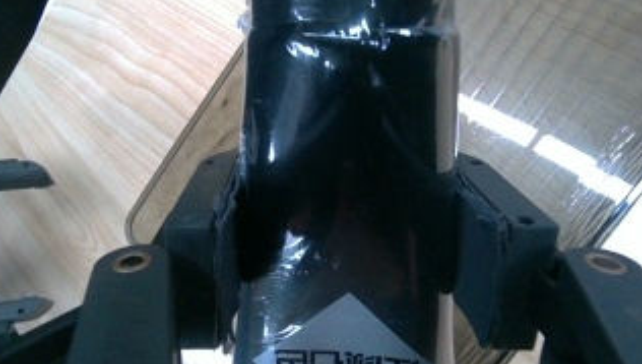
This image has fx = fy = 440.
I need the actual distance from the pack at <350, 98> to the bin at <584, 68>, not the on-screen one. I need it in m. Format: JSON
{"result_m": 0.185}
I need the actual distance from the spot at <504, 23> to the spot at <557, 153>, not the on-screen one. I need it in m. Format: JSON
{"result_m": 0.071}
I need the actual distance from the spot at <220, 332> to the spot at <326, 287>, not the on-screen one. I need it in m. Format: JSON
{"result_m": 0.020}
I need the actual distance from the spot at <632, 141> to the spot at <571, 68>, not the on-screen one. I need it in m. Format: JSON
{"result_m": 0.042}
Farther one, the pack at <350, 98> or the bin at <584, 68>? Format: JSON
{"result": "bin"}
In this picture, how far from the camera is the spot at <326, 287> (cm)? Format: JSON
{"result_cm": 8.0}
